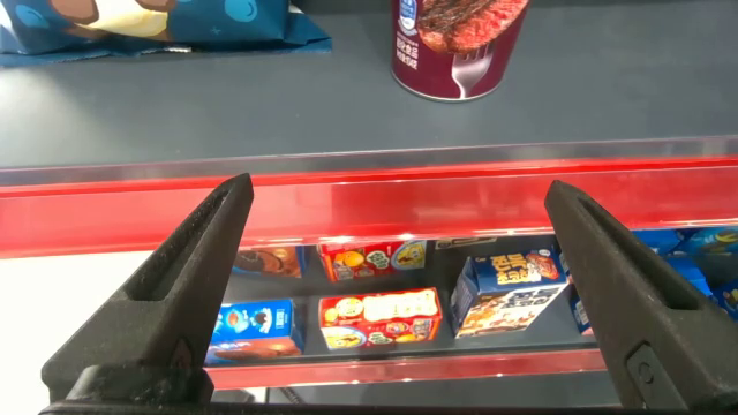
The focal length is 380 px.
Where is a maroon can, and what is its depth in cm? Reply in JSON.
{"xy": [454, 34], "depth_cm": 18.0}
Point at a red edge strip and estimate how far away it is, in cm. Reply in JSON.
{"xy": [501, 364], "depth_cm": 50.2}
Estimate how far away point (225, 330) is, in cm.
44.3
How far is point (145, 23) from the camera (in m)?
0.207
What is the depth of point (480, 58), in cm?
19.0
